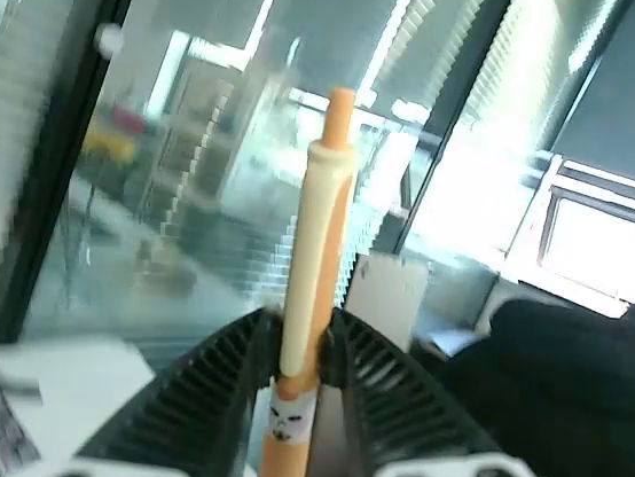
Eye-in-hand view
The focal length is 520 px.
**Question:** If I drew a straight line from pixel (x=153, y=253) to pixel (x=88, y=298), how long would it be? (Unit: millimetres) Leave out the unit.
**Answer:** 119

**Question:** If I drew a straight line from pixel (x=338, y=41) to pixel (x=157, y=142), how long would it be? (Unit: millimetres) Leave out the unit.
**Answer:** 428

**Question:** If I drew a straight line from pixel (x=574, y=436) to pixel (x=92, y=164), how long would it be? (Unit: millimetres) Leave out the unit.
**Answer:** 761

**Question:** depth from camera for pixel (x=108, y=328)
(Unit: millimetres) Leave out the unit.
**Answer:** 849

